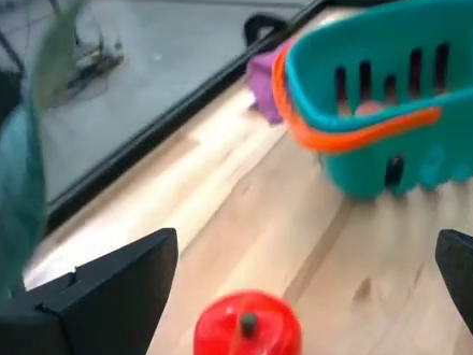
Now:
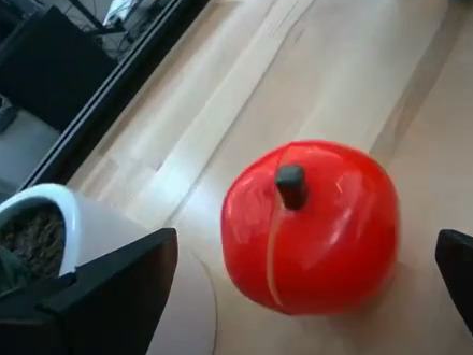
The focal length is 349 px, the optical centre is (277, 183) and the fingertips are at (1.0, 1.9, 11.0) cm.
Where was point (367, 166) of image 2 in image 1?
[290, 314]
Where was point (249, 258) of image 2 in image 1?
out of view
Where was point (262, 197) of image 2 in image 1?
[226, 325]
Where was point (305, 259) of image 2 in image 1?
out of view
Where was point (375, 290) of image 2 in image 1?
out of view
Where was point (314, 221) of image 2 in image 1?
[257, 346]
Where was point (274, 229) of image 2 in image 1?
[233, 347]
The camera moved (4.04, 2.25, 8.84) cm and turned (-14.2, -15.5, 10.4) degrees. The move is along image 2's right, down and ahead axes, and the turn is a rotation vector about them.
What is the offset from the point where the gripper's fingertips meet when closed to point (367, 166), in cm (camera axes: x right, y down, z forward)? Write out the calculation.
In image 1: (290, 314)
Lens distortion: small
Without the rotation = (290, 314) rotated by (14.2, 15.5, -10.4) degrees = (400, 213)
Parallax in y = 213 - 166 = 47 px
Pixels from centre = 213 - 183 = 30 px
Depth = (focal length * move down - pixels from centre * move ahead) / parallax = (349 * 2.25 - 30 * 8.84) / 47 = (785.25 - 265.2) / 47 = 520.05 / 47 = 11.1 cm
Right of the camera = (x - centre x) * depth / focal length = (367 - 277) * 11.1 / 349 = 2.9 cm
Down from the camera = (y - centre y) * depth / focal length = (166 - 183) * 11.1 / 349 = -0.5 cm
From the fingertips = (right, down, depth) - fingertips = (2.9, -0.5, 11.1) - (1.0, 1.9, 11.0) = (1.9, -2.4, 0.1) cm
Between the fingers? no
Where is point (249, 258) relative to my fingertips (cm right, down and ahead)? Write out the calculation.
In image 1: out of view, so can't triangulate
Depth by eye ~ 10.5 cm
Right of the camera = (x - centre x) * depth / focal length = (249 - 277) * 10.5 / 349 = -0.8 cm
Down from the camera = (y - centre y) * depth / focal length = (258 - 183) * 10.5 / 349 = 2.3 cm
From the fingertips = (right, down, depth) - fingertips = (-0.8, 2.3, 10.5) - (1.0, 1.9, 11.0) = (-1.8, 0.4, -0.5) cm
Between the fingers? yes
